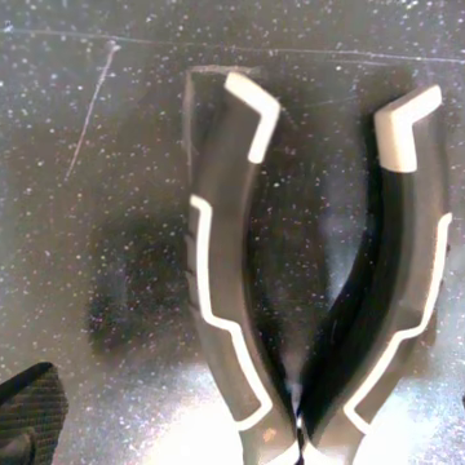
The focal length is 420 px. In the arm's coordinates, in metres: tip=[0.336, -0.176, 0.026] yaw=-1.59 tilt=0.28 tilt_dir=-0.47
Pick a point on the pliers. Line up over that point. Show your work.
Pliers: pixel (355, 385)
Spot straight below the gripper: (256, 388)
Error right in the image ≈ 0.022 m
Error up in the image ≈ 0.002 m
Image right, in the arm's axes = (cos(yaw), sin(yaw)) = (cos(-1.59), sin(-1.59)) = (-0.019, -1.000)
Image up, in the arm's axes = (-sin(yaw), cos(yaw)) = (1.000, -0.019)
Move = error right · image right + error up · image up = 0.022 · (-0.019, -1.000) + 0.002 · (1.000, -0.019) = (0.002, -0.022) m
New position = tip + move = (0.336, -0.176) + (0.002, -0.022) = (0.338, -0.198) m
Length of the move = √(0.002² + (-0.022)²) = 0.022 m
Lined up already (within 0.02 m)? 0.022 ≥ 0.02, so no
